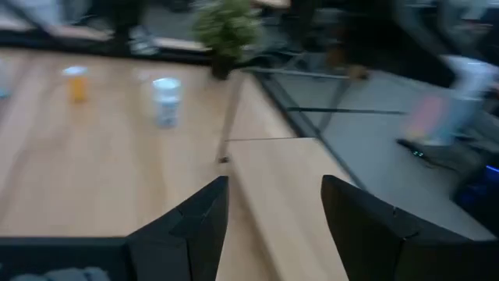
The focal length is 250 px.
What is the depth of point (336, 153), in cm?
209.8
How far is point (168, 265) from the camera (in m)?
0.048
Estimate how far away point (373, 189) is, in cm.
185.4
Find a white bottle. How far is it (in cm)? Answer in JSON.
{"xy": [167, 85], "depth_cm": 45.0}
